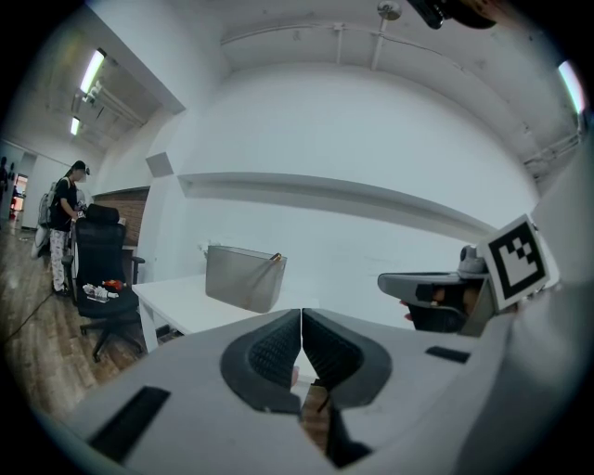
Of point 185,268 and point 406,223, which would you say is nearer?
point 406,223

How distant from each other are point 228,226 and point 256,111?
0.980 meters

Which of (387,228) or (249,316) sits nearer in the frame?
(249,316)

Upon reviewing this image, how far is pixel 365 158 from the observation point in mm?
750

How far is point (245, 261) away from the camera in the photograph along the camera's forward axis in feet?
1.764

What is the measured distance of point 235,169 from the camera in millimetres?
851

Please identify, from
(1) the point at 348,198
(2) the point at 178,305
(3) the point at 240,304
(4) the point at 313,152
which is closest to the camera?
(2) the point at 178,305

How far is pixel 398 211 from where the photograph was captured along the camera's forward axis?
84.5 cm

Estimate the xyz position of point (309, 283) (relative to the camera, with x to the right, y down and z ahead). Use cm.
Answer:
(7.0, 30.4, 87.7)

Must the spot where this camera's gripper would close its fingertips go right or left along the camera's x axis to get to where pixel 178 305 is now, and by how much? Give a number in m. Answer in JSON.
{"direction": "left", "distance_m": 0.467}

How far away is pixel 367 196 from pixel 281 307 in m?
0.866

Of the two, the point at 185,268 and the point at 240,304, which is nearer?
the point at 240,304

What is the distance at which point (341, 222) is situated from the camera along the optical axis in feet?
2.914

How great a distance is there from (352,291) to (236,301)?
0.685 metres

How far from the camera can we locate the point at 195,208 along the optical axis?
106.3cm

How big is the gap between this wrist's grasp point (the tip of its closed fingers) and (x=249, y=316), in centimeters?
50.5

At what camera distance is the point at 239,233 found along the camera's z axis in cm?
97.6

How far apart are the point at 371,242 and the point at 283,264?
1.923 ft

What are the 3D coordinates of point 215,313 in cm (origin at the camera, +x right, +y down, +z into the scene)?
(-31.4, 29.1, 44.6)

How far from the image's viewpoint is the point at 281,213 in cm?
94.7

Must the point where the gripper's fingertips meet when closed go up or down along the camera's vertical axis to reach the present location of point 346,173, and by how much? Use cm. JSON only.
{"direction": "up", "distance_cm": 42.7}

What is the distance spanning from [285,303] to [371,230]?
69.6cm

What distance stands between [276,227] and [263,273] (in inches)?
17.94

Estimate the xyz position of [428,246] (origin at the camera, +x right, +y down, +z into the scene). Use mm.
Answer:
(934, 70, 793)

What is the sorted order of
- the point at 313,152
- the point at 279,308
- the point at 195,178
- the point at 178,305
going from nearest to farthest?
the point at 178,305 → the point at 279,308 → the point at 313,152 → the point at 195,178

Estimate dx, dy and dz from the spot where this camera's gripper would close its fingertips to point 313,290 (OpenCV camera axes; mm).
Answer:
(87, 299, 759)

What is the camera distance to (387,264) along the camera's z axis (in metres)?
0.821
